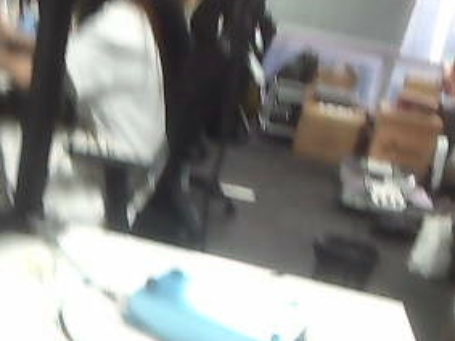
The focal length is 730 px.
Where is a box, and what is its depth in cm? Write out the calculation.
Pixel: (332, 127)
Edges: (297, 124), (359, 139)
Apparent size = √((359 − 297)² + (139 − 124)²) = 64 px
True size ≈ 38.1 cm
Depth = focal length × true size / apparent size = 730 × 38.1 / 64 = 434.6 cm
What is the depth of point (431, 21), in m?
4.203
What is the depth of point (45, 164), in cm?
77.5
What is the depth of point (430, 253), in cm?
312.3
